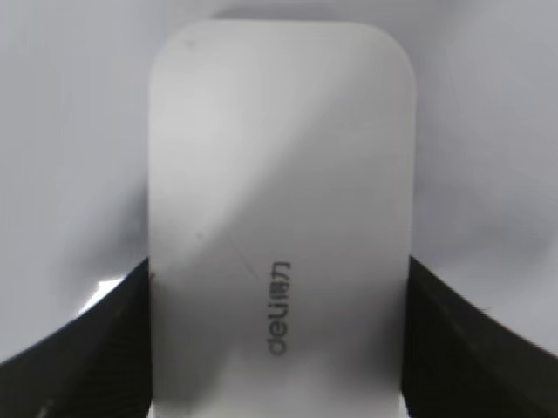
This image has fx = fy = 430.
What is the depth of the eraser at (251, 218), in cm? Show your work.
Actual size ≈ 6.4 cm
Endpoints: (149, 218), (411, 218)
Size in pixels = 411 − 149 = 262 px
Distance from the camera = focal length × actual size / size in pixels = 430 × 6.4 / 262 = 10.5 cm
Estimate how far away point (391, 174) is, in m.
0.103
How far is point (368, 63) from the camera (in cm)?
10.1
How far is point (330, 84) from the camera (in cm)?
10.1
